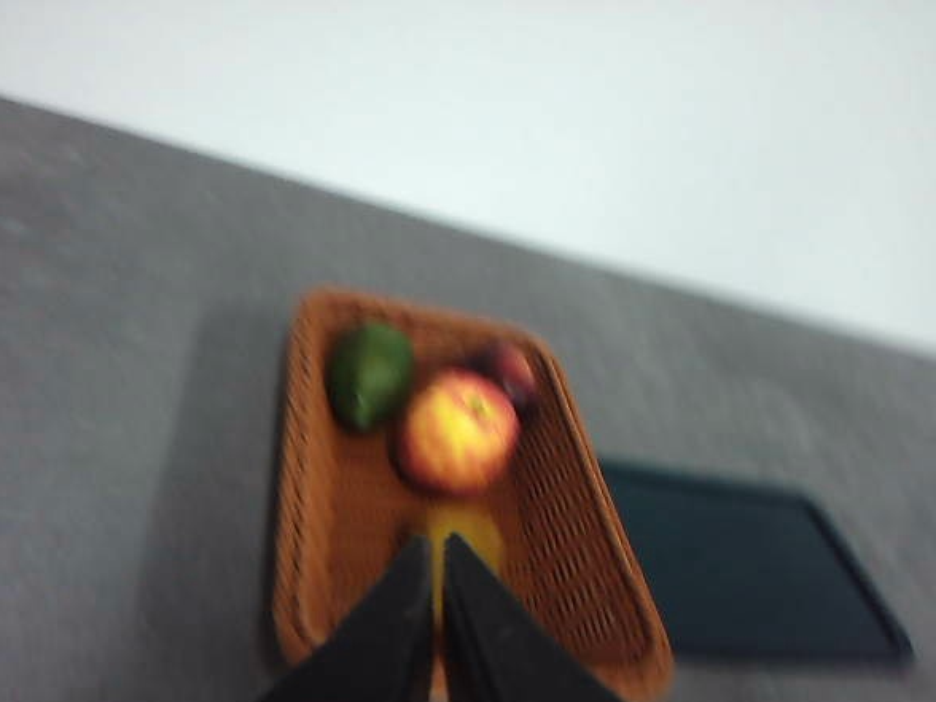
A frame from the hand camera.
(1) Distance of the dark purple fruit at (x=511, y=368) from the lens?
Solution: Approximately 18.8 inches.
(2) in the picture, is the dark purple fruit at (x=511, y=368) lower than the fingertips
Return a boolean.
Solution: False.
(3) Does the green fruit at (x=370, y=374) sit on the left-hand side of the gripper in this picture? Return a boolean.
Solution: True
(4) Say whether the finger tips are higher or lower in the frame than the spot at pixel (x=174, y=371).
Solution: In the frame, the finger tips appear lower than the spot at pixel (x=174, y=371).
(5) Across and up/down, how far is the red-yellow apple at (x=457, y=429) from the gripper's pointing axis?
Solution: Go 0.4 inches right and 3.9 inches down.
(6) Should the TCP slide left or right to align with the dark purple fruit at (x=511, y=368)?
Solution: The dark purple fruit at (x=511, y=368)? right.
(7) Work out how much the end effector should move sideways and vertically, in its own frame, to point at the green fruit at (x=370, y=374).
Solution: Go 1.7 inches left and 3.2 inches down.
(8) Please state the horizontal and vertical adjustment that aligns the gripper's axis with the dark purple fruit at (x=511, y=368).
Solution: It's 1.9 inches right and 3.4 inches down.
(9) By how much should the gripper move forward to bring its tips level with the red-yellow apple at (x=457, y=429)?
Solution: Roughly 10.8 inches.
